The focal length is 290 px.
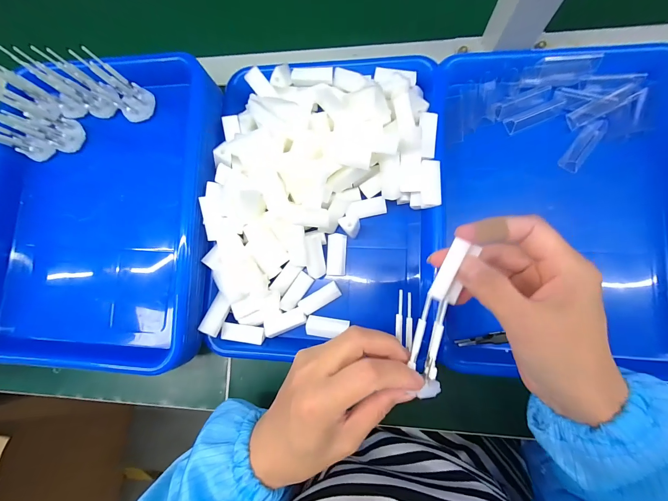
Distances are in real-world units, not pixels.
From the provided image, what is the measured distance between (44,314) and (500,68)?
0.619 m

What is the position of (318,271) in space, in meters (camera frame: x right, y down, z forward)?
(-0.017, 0.023, 0.320)

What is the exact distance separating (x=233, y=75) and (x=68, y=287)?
1.197 feet

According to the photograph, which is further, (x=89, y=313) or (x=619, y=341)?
(x=89, y=313)

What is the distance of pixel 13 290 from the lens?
33.6 centimetres

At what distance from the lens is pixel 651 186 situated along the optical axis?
288 millimetres

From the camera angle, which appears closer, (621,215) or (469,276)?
(469,276)

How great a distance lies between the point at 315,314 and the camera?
0.322 m

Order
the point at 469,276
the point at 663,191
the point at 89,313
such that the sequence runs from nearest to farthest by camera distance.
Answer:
the point at 469,276 < the point at 663,191 < the point at 89,313

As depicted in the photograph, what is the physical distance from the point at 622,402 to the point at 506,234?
11.7cm

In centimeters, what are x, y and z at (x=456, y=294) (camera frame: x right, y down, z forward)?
(8.9, 3.2, 21.3)

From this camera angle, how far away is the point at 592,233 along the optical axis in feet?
0.994

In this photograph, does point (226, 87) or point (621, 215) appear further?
point (226, 87)

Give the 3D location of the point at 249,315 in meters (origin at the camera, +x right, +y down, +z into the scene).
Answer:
(-0.091, 0.071, 0.317)

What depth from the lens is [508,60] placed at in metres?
0.309

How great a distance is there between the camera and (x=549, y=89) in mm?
312

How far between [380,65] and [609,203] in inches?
10.92

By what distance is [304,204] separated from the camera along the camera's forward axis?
28.7 centimetres

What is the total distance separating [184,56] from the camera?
0.993 feet

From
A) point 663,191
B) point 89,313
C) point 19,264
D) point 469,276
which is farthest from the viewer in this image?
point 89,313

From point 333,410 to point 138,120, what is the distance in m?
0.365

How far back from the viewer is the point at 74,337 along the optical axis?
0.418 m

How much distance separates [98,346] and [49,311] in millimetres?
98
